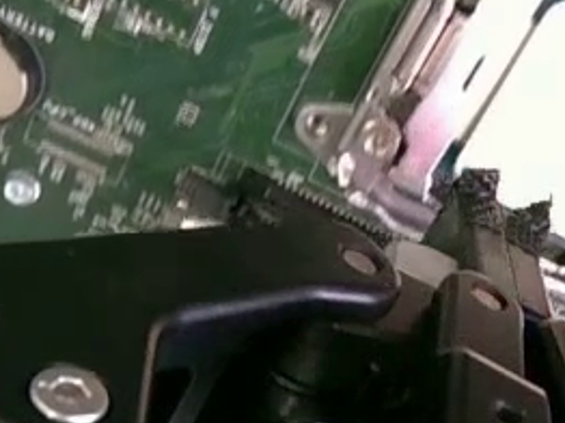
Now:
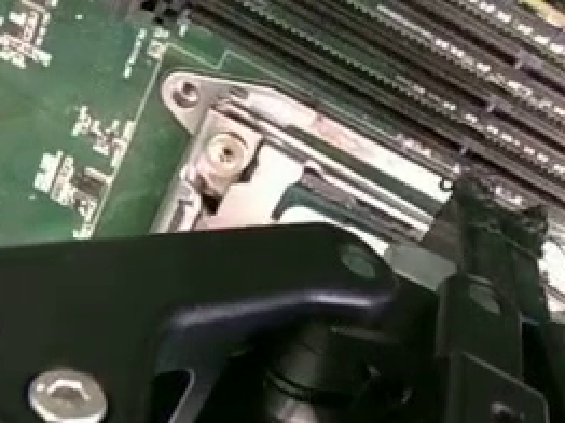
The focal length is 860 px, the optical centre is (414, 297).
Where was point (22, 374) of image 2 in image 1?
on the gripper
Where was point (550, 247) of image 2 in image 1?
out of view
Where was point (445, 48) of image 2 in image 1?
out of view
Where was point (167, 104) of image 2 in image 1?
out of view
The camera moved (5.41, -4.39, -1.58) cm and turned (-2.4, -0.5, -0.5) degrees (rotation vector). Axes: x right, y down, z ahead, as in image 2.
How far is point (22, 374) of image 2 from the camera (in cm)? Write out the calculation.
In image 1: it moves with the camera, so can't triangulate
Depth by eye ~ 7.2 cm
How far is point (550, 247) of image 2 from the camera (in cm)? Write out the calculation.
In image 1: out of view, so can't triangulate
Depth by eye ~ 18.7 cm
